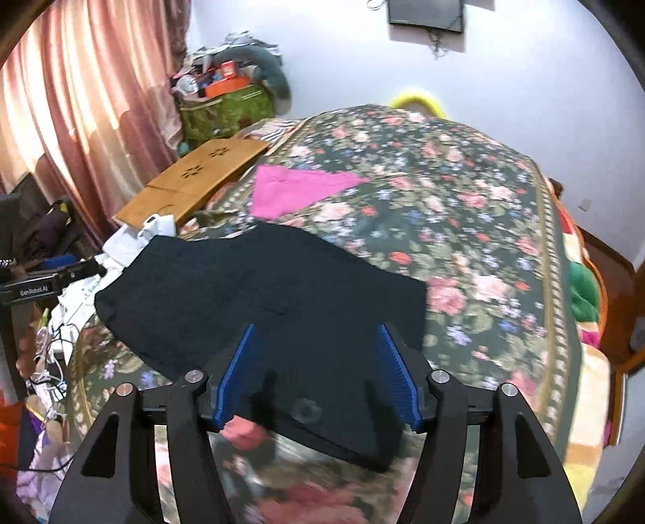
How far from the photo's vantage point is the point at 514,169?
16.21 inches

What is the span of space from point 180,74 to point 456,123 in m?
1.818

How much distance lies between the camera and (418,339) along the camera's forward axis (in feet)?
0.697

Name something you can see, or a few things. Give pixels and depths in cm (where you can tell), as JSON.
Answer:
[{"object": "black pants", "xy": [282, 306], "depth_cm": 23.4}, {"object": "round button", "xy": [306, 409]}, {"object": "pink garment", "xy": [294, 190], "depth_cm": 51.4}, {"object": "floral bed", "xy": [464, 226], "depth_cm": 36.8}]

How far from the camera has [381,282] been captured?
257 mm

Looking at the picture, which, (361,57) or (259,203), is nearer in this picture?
(259,203)

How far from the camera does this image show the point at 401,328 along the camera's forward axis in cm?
21.7

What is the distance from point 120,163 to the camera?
1.098m

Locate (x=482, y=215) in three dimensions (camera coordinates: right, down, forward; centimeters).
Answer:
(31.7, -9.9, 38.7)

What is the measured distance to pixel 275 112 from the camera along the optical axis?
1575mm

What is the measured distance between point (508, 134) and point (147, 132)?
2219 mm

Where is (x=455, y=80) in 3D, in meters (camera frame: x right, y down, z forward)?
(0.752, -1.004, 0.887)

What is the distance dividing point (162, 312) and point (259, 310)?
126 mm

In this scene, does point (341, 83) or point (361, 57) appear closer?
point (361, 57)

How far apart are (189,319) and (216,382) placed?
0.619 feet

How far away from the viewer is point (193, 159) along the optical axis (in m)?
0.770

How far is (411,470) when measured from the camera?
0.123 m

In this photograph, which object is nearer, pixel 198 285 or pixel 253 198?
pixel 198 285
